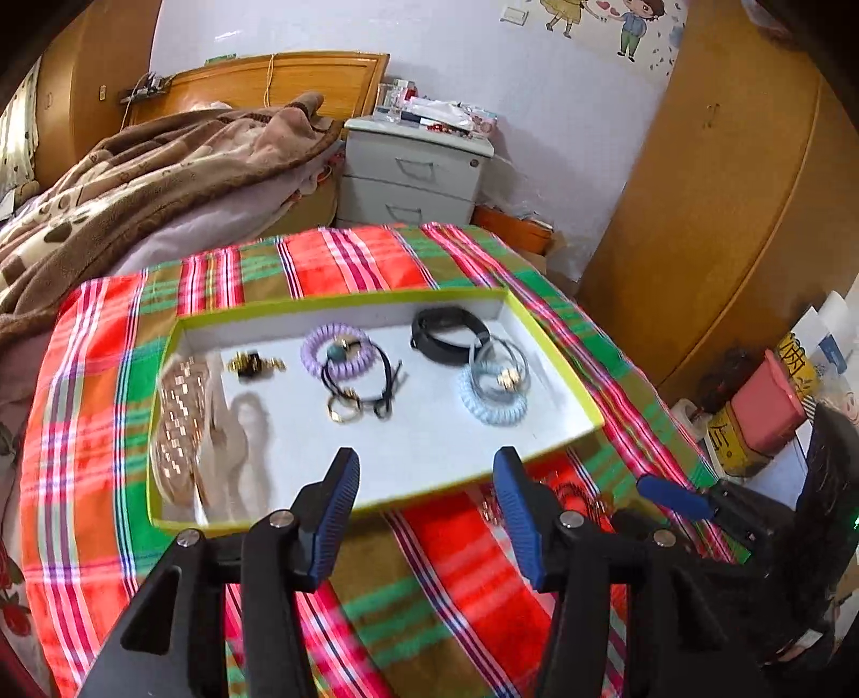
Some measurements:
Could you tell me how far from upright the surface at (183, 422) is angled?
88 degrees
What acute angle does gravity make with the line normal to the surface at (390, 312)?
74 degrees
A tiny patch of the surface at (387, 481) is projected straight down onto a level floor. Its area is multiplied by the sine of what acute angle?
89 degrees
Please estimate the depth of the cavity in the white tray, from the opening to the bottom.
30 mm
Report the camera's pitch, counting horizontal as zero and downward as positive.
44 degrees
